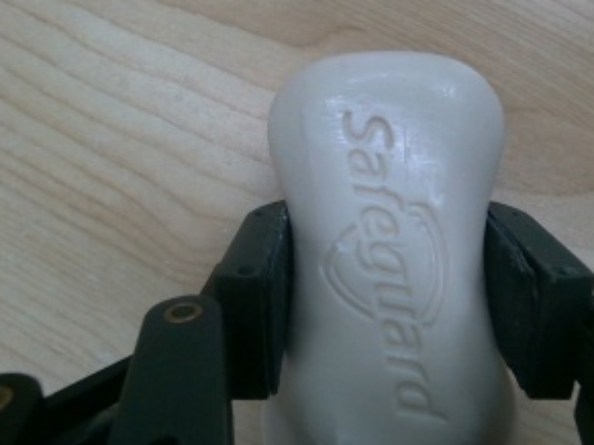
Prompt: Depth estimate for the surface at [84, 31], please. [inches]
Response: The camera is 5.1 in from the surface at [84, 31].

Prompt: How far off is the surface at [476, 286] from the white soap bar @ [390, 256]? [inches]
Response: 0.7 in or so.

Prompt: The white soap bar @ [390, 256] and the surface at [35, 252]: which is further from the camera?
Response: That's the surface at [35, 252].

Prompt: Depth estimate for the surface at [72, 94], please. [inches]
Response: Maybe 5.0 in.

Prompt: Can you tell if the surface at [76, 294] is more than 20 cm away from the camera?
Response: no

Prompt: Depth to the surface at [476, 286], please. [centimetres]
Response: Looks like 8.2 cm.

